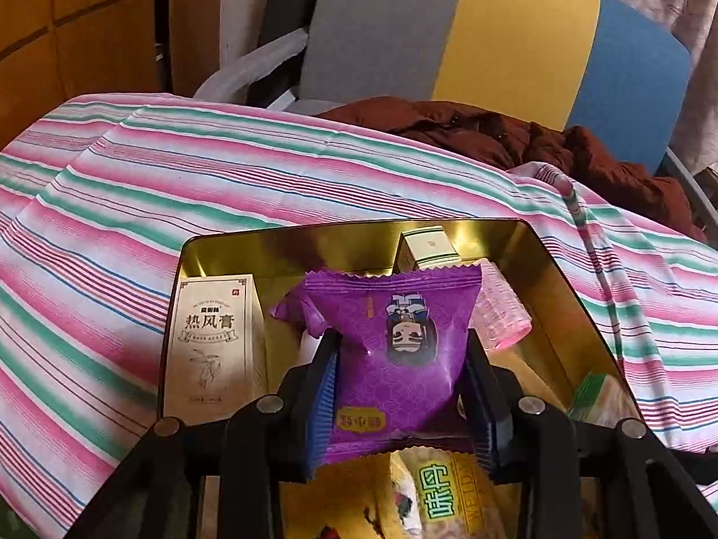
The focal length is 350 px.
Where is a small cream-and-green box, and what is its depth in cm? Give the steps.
Pixel: (424, 247)
Endpoints: (396, 252), (451, 244)
Size in the image = sqrt((451 - 396)^2 + (252 - 244)^2) = 56 px
Physical size: about 3.6 cm
Depth = focal length * physical size / size in the image = 350 * 3.6 / 56 = 22.5 cm
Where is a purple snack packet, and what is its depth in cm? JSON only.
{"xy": [402, 328], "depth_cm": 10.1}
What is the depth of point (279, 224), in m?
0.31
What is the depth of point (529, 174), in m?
0.50
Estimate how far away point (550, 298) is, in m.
0.26
